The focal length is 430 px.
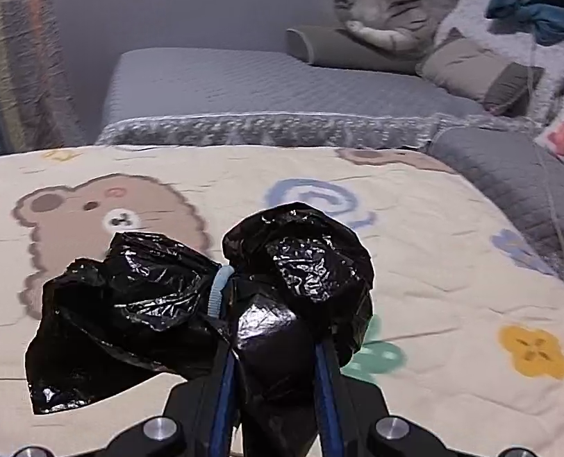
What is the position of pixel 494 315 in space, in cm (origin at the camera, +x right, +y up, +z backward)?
(17.9, -7.3, -32.4)

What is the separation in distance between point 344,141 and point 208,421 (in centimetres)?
111.2

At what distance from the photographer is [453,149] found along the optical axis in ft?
3.718

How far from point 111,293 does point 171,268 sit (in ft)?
0.081

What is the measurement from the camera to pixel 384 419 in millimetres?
78

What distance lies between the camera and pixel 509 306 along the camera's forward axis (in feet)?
1.096

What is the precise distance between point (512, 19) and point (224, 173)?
5.542 feet

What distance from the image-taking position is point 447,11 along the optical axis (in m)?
1.836

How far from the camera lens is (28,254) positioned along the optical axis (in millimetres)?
344

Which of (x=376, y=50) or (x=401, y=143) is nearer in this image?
(x=401, y=143)

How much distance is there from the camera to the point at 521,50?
4.819 feet

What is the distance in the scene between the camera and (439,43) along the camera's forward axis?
5.948 ft

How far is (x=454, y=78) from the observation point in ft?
5.227

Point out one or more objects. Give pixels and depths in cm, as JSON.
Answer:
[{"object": "crumpled black plastic bag", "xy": [208, 302], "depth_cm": 14.5}]

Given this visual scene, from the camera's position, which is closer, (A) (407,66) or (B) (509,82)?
(B) (509,82)

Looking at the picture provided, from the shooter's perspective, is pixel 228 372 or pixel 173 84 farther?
pixel 173 84

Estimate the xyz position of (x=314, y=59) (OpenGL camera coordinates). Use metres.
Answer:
(0.136, 0.710, -1.697)
